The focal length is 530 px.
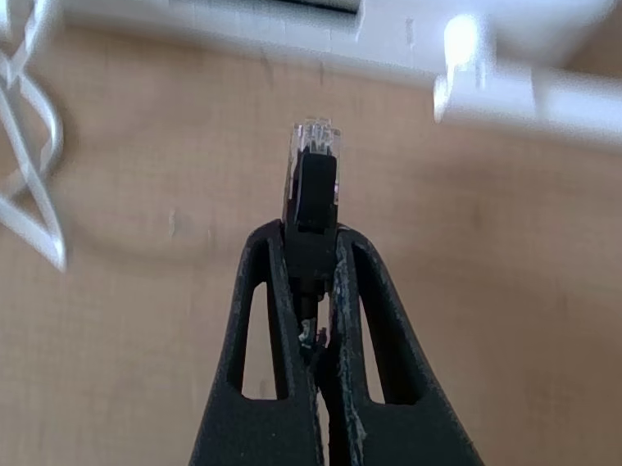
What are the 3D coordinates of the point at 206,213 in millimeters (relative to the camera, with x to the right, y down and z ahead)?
(-32, -6, 157)

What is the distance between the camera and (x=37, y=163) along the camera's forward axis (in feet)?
0.514

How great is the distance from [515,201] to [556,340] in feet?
0.146

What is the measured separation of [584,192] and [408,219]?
5.8 centimetres

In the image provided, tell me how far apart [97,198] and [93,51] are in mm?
56

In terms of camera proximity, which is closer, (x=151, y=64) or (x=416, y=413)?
(x=416, y=413)

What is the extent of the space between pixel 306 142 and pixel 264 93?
65 mm

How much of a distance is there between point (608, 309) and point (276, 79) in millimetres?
125

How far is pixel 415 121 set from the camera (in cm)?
17.9

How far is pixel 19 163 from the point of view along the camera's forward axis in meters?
0.156

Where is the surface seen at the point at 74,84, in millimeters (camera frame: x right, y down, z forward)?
(-79, -49, 169)

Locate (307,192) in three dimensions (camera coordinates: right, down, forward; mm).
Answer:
(-1, -8, 114)

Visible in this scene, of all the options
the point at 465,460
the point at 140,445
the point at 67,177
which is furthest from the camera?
the point at 67,177

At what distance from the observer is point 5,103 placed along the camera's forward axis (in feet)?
0.530

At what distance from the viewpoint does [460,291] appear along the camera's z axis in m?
0.157

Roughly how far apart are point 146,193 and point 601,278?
0.458 feet

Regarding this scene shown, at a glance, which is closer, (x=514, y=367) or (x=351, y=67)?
(x=514, y=367)

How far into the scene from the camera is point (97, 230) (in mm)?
151

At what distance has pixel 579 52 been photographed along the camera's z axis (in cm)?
19.6

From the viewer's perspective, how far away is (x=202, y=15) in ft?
0.561

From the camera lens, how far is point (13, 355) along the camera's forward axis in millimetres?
135

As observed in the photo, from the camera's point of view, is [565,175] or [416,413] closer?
[416,413]

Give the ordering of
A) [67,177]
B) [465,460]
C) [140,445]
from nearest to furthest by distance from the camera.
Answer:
[465,460], [140,445], [67,177]
